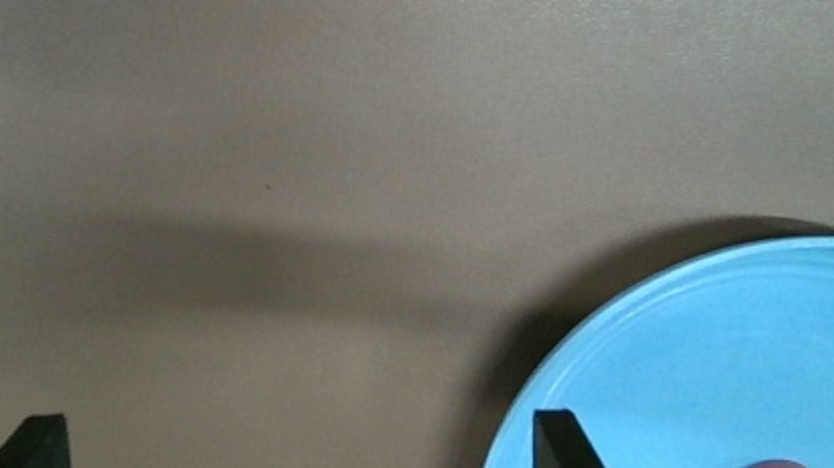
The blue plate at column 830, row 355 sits 186mm from the gripper's fingertips.
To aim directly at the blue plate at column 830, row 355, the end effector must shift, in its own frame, down.
